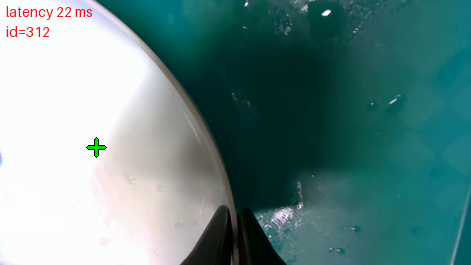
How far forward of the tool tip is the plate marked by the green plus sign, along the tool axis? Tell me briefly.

The plate marked by the green plus sign: 1.8 cm.

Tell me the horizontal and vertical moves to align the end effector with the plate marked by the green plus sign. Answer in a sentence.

Shift 5.9 cm left and 2.2 cm up.

